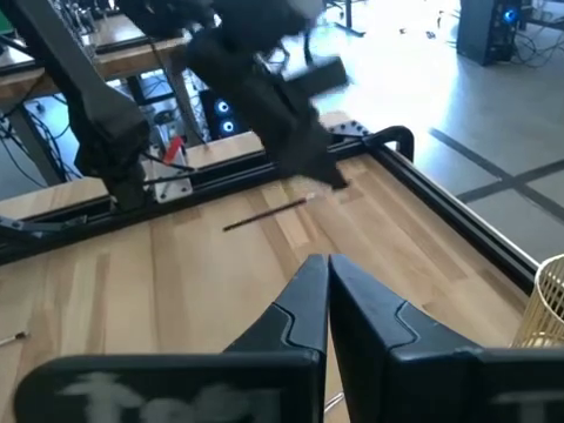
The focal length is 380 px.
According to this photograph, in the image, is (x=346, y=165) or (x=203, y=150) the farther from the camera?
(x=203, y=150)

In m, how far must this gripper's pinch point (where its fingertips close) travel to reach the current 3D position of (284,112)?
0.257

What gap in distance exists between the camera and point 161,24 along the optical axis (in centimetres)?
34.0

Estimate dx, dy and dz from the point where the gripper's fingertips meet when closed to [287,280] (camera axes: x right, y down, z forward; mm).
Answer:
(-9, 58, 316)

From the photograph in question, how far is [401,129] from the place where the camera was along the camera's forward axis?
578 millimetres

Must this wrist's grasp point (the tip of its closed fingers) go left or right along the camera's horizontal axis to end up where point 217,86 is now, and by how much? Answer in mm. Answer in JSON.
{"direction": "left", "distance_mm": 71}

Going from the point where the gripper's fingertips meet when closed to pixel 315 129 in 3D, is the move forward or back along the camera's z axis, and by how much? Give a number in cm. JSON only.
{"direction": "forward", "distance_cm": 24.7}

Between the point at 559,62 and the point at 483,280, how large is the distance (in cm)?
333.1

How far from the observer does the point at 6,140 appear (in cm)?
152.3

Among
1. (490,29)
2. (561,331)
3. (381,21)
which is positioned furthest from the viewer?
(381,21)

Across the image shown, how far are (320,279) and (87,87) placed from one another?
0.449m

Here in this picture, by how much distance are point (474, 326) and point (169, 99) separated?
2.441 meters

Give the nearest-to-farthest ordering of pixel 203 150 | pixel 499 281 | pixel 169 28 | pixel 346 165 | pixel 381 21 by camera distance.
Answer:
1. pixel 169 28
2. pixel 499 281
3. pixel 346 165
4. pixel 203 150
5. pixel 381 21

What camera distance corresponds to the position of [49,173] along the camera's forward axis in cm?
148.3

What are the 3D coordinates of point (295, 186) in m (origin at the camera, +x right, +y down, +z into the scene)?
(0.020, -0.037, 0.565)

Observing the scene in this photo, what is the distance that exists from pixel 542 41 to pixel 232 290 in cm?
357.5

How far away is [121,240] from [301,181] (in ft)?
0.861

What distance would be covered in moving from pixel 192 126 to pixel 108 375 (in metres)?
1.587

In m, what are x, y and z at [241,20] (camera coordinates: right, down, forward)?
(-0.033, -0.158, 0.316)

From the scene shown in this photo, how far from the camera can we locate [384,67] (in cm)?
320.1

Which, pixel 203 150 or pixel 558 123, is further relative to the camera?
pixel 558 123

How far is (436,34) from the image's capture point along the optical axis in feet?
11.847

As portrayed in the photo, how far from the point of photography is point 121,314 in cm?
42.0

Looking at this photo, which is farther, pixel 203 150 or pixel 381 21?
pixel 381 21

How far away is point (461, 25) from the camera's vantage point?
3077 millimetres

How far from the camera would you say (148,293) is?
440 millimetres

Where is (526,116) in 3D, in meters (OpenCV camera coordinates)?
(1.508, -0.582, 2.277)
